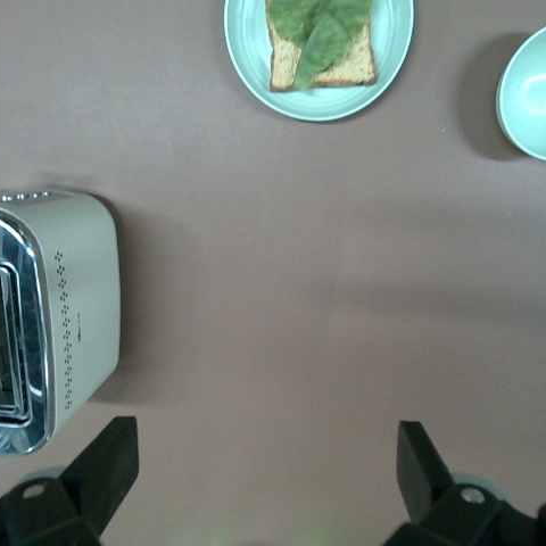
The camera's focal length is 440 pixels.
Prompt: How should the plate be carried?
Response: level, so the food doesn't slide off

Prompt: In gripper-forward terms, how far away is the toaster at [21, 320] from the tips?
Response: That'd be 22.9 cm.

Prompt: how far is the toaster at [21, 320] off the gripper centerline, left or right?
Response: 23.7 cm to the left.

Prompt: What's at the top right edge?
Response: a pale turquoise bowl

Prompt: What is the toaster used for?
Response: browning slices of bread

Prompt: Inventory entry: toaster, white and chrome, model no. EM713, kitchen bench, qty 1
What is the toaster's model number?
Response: EM713

